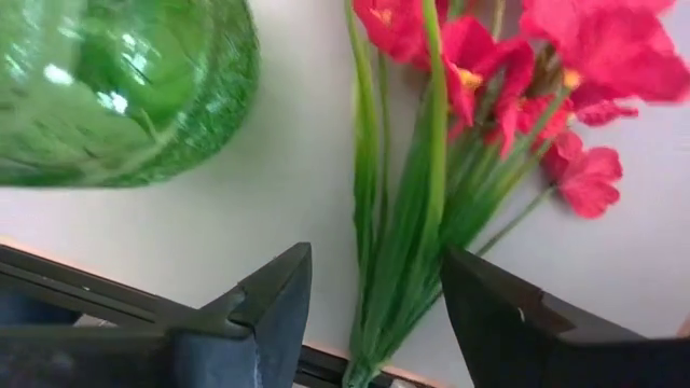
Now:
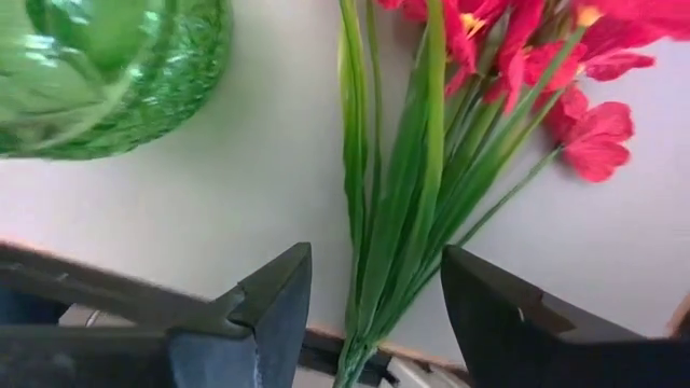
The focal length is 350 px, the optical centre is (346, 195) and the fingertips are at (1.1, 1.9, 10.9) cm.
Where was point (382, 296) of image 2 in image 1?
[385, 318]
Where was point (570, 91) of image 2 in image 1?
[563, 135]
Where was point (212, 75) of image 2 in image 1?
[240, 116]
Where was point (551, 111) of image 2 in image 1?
[546, 152]
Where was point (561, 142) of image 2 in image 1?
[556, 181]
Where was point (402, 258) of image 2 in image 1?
[406, 284]
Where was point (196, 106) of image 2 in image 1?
[224, 142]
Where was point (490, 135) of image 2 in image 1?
[490, 172]
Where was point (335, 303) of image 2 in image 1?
[340, 325]
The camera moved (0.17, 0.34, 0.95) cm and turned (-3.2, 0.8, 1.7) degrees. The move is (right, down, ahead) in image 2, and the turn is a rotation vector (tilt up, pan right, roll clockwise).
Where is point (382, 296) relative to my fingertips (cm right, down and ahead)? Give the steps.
In image 1: (385, 318)
Lens distortion: small
Corrected for the turn = (385, 318) rotated by (3.2, -0.8, -1.7) degrees = (383, 295)
Shift in x = 383 - 382 = 1 px, too small to triangulate
Depth by eye ~ 12.8 cm
Right of the camera = (x - centre x) * depth / focal length = (382 - 346) * 12.8 / 350 = 1.3 cm
Down from the camera = (y - centre y) * depth / focal length = (296 - 195) * 12.8 / 350 = 3.7 cm
Offset = (right, down, depth) - fingertips = (1.3, 3.7, 12.8) - (1.1, 1.9, 10.9) = (0.2, 1.8, 1.9) cm
Between the fingers? no
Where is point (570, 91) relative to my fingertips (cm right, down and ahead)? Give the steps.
In image 1: (563, 135)
Lens distortion: small
Corrected for the turn = (563, 135) rotated by (3.2, -0.8, -1.7) degrees = (557, 109)
Shift in y = 109 - 91 = 18 px
Pixels from centre = 109 - 195 = -86 px
Depth = (focal length * move down - pixels from centre * move ahead) / shift = (350 * 0.34 - (-86) * 0.95) / 18 = (119 - (-81.7)) / 18 = 200.7 / 18 = 11.1 cm
Right of the camera = (x - centre x) * depth / focal length = (570 - 346) * 11.1 / 350 = 7.1 cm
Down from the camera = (y - centre y) * depth / focal length = (91 - 195) * 11.1 / 350 = -3.3 cm
Offset = (right, down, depth) - fingertips = (7.1, -3.3, 11.1) - (1.1, 1.9, 10.9) = (6.0, -5.2, 0.2) cm
Between the fingers? no
